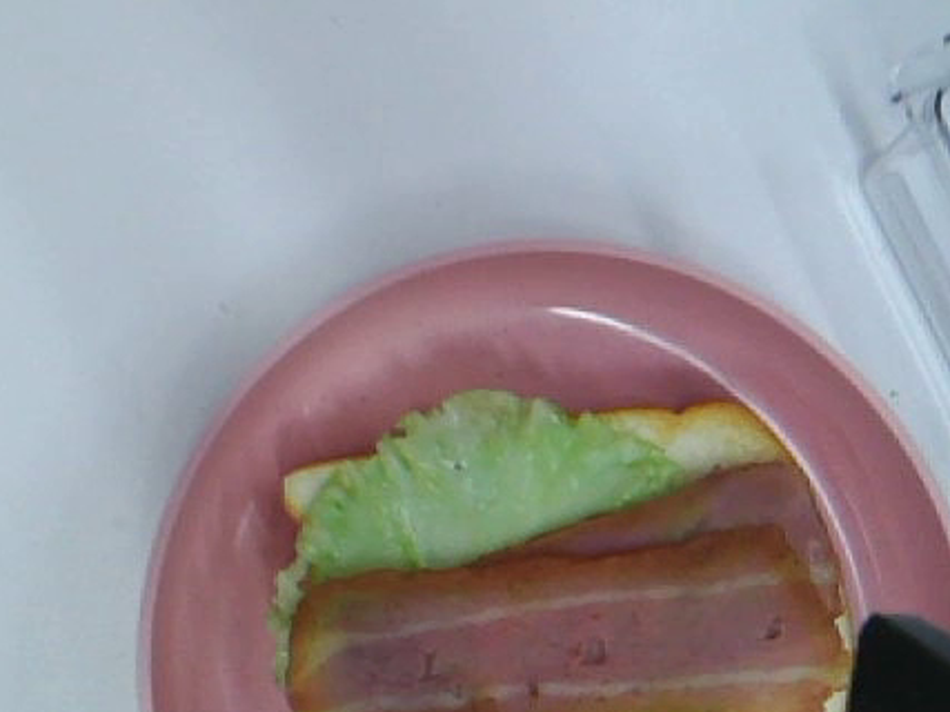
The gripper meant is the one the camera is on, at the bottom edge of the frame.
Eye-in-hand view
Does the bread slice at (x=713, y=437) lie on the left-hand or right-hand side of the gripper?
Right.
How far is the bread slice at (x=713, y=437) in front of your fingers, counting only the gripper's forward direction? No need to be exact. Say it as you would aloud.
One hundred sixty-one millimetres.
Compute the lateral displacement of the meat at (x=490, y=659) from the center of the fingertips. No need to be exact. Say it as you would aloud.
Twenty millimetres to the right.
